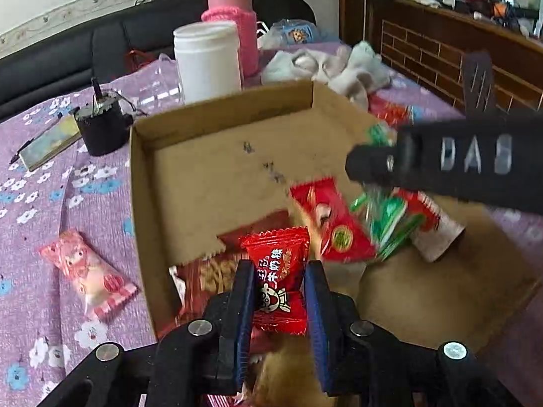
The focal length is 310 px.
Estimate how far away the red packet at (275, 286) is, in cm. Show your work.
Actual size ≈ 4.1 cm
Endpoints: (275, 230), (275, 332)
Size in pixels = 332 − 230 = 102 px
Distance from the camera = focal length × actual size ÷ size in pixels = 310 × 4.1 ÷ 102 = 12.5 cm
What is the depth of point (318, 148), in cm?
28.9
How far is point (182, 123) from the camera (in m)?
0.298
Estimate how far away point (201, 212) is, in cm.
23.4
